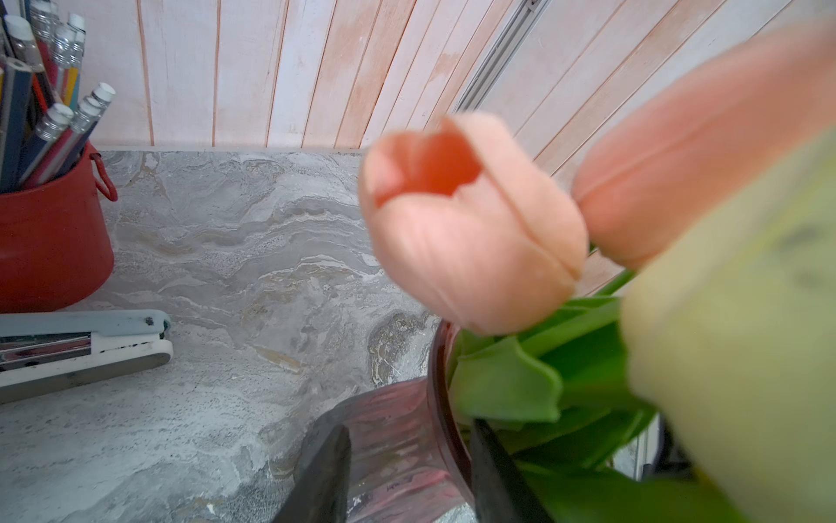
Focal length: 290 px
If the red pencil cup at (68, 219) were picked up and set down at the pink tulip at (651, 162), which way would it have moved across the image: left or right?

Right.

is the red pencil cup at (68, 219) closer to the camera than the pink tulip at (651, 162) or farther? one word please

Farther.

Should the gripper move up or down in the image if it needs to get away from the red pencil cup at (68, 219)?

Down.

